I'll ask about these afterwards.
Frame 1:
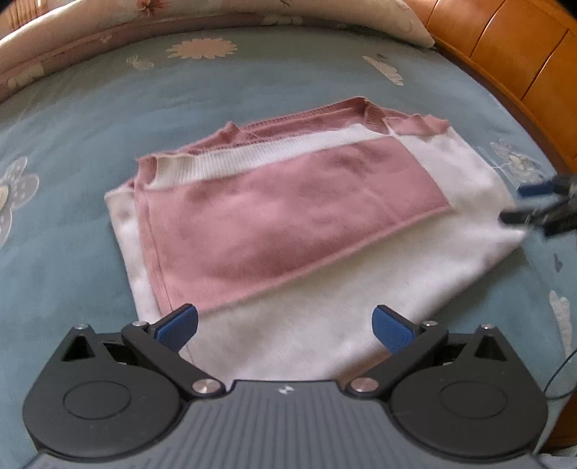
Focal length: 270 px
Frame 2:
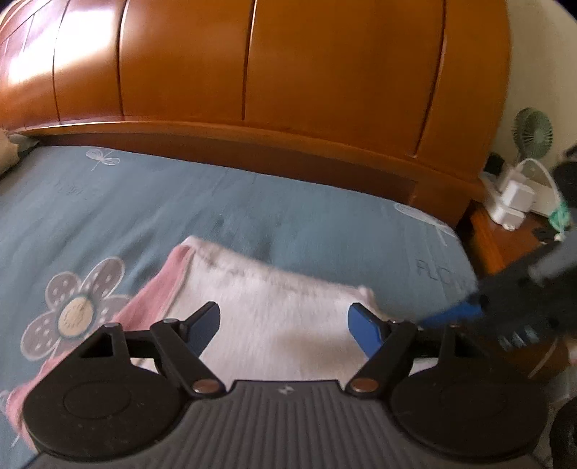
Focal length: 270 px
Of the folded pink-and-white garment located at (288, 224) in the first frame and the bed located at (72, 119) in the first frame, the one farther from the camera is the bed.
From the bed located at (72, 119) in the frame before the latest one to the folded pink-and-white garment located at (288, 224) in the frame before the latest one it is 39 centimetres.
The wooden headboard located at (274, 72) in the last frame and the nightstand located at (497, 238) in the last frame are 40 centimetres apart.
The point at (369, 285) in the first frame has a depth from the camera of 22 centimetres.
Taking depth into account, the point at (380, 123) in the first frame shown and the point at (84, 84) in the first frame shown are 55 centimetres apart.
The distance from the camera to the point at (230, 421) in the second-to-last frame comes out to 5 centimetres.
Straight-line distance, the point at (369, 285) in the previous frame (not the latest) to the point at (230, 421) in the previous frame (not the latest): 19 centimetres.
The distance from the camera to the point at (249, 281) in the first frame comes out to 20 centimetres.
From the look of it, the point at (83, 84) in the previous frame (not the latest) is 35 centimetres from the camera.
